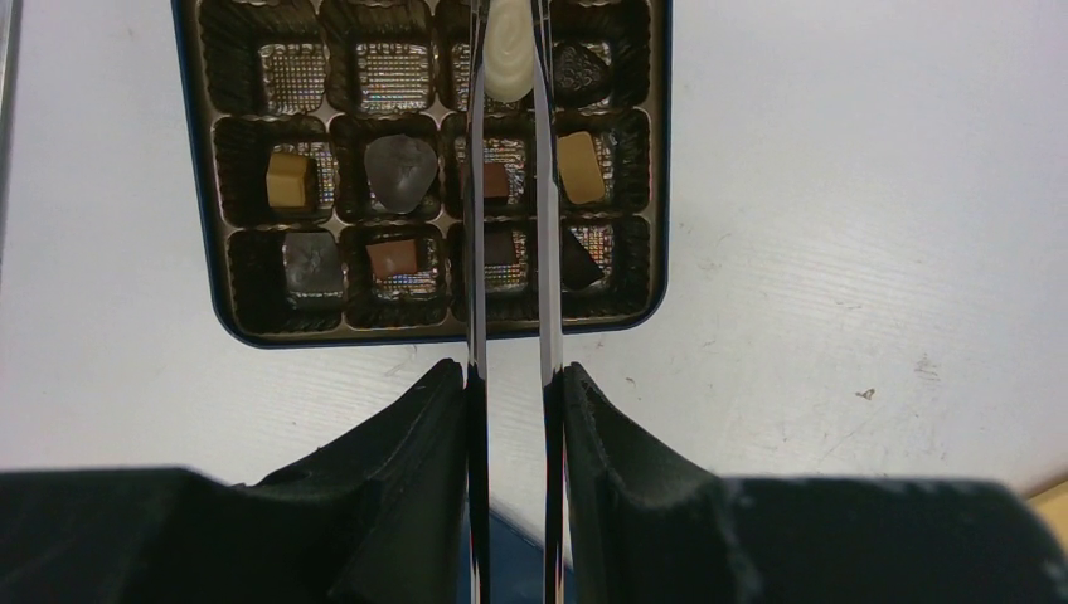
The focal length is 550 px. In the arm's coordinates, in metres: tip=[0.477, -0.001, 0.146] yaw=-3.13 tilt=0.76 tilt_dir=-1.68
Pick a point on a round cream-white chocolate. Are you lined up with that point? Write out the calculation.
Round cream-white chocolate: pixel (509, 59)
Where the gripper would land if it went straight down: (498, 324)
Gap right in the image: about -0.001 m
Gap up in the image: about 0.084 m
Image right, in the arm's axes = (cos(yaw), sin(yaw)) = (cos(-3.13), sin(-3.13)) = (-1.000, -0.012)
Image up, in the arm's axes = (-sin(yaw), cos(yaw)) = (0.012, -1.000)
Move = gap right * image right + gap up * image up = -0.001 * (-1.000, -0.012) + 0.084 * (0.012, -1.000) = (0.002, -0.084) m
Goal = tip + move = (0.477, -0.001) + (0.002, -0.084) = (0.479, -0.085) m
Length of the move = sqrt(0.002^2 + (-0.084)^2) = 0.084 m
Lined up (within 0.02 m)? 0.084 >= 0.02, so no
